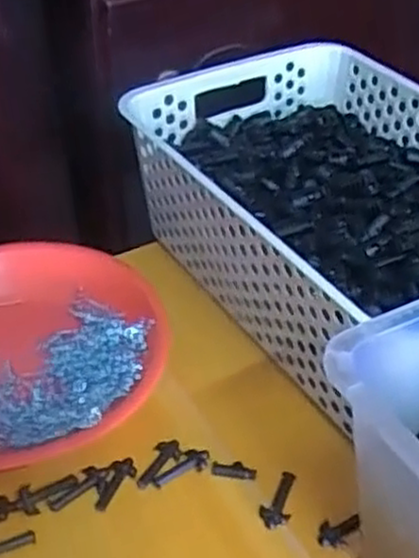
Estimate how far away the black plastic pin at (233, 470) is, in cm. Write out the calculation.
Edge pixels: (211, 467), (256, 472)
Actual span ≈ 2.6 cm
Span in pixels = sqrt((256 - 211)^2 + (472 - 467)^2) = 45 px
Focal length ≈ 760 px
Depth = focal length * actual span / span in pixels = 760 * 2.6 / 45 = 43.9 cm
